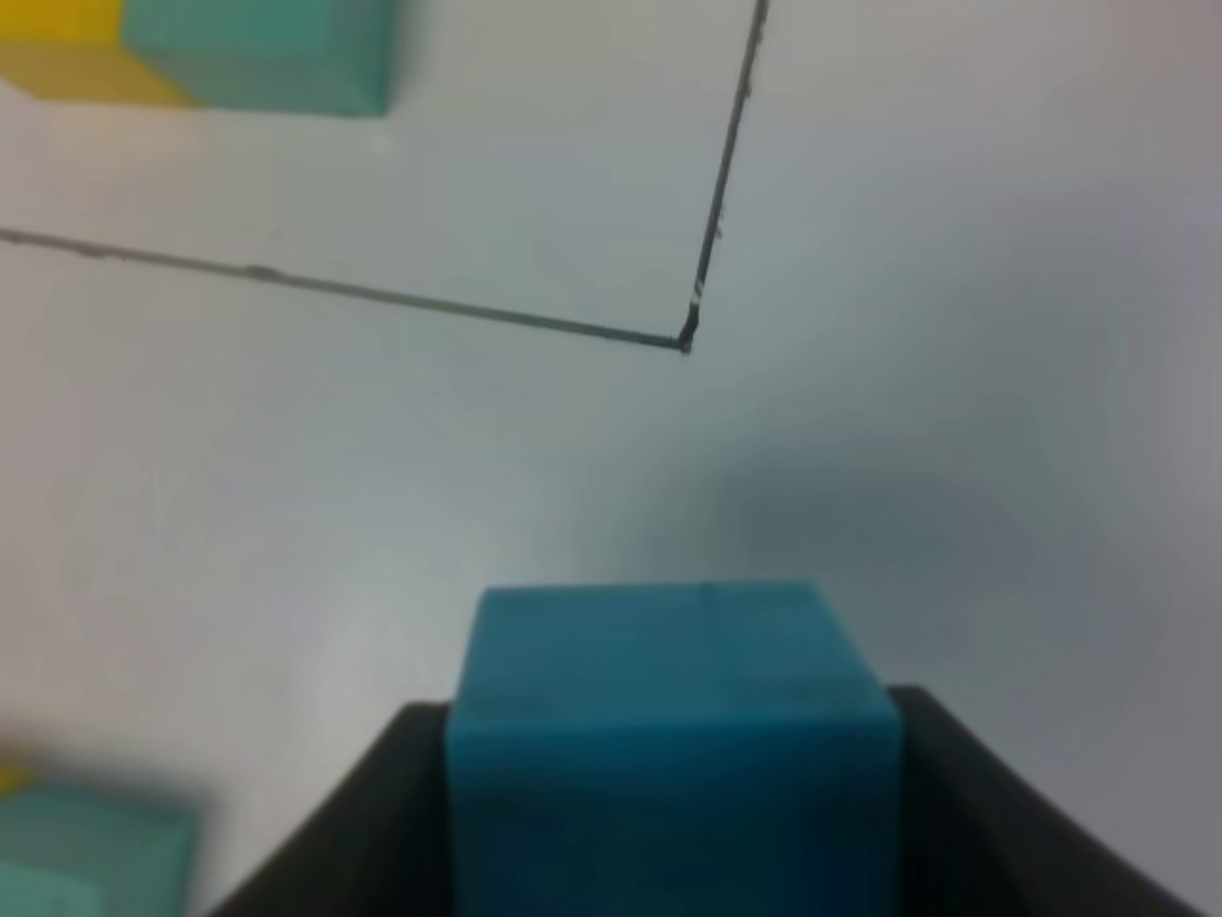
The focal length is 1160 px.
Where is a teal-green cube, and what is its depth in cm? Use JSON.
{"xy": [256, 56], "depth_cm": 21.9}
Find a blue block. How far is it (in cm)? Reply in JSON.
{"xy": [669, 749], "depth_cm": 10.1}
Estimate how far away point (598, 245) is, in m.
0.25
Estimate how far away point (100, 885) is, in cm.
22.3
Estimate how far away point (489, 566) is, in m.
0.25
